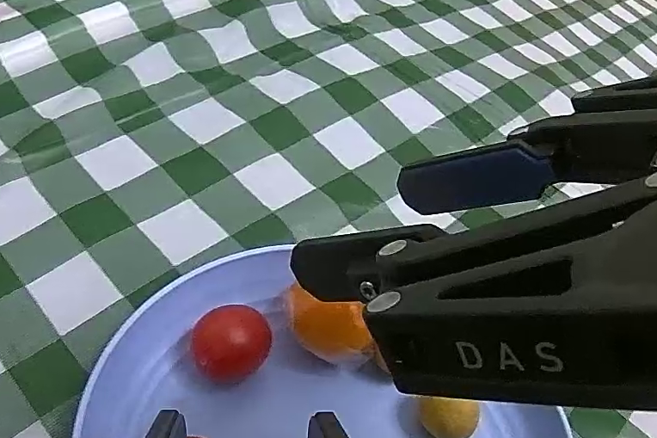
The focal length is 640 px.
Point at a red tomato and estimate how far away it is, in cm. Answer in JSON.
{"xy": [231, 340], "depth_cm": 25.5}
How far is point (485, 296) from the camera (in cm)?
11.0
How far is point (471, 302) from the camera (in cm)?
10.6
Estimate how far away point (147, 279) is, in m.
0.291
